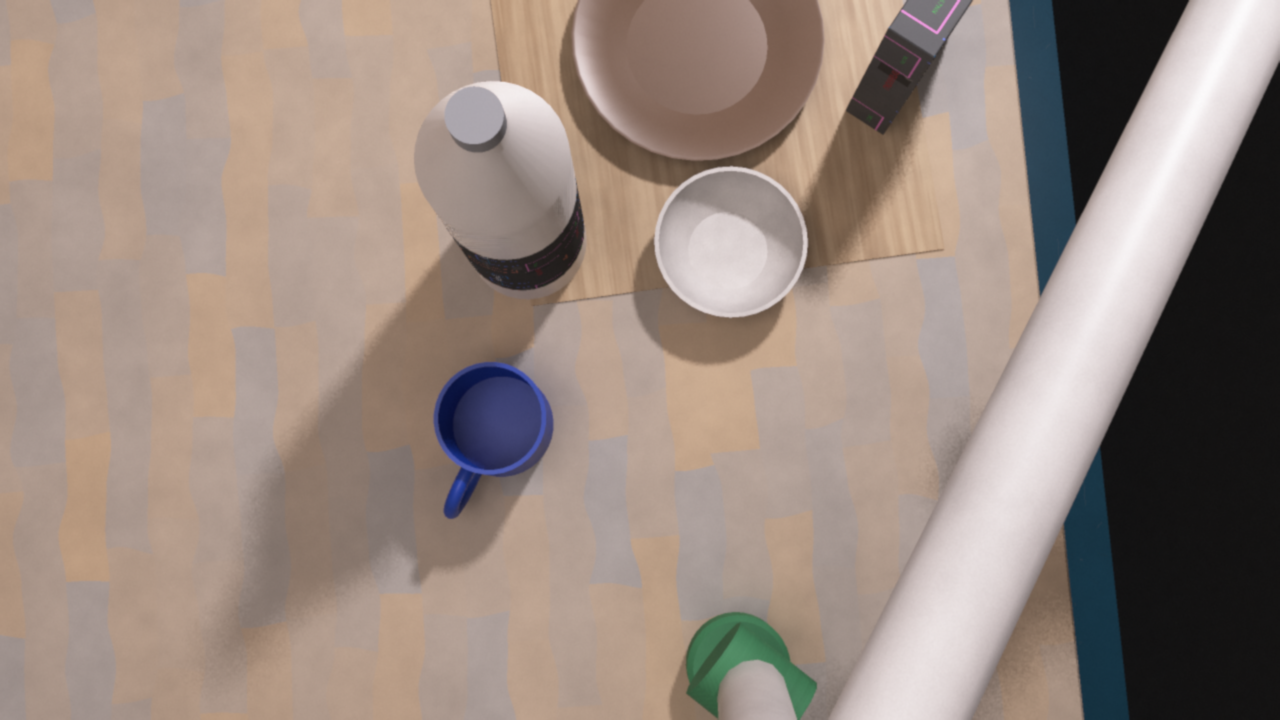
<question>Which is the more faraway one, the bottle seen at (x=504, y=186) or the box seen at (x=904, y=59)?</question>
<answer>the box</answer>
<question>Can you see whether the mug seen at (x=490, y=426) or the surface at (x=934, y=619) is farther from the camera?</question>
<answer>the mug seen at (x=490, y=426)</answer>
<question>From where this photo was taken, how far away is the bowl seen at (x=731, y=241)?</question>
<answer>95.4 cm</answer>
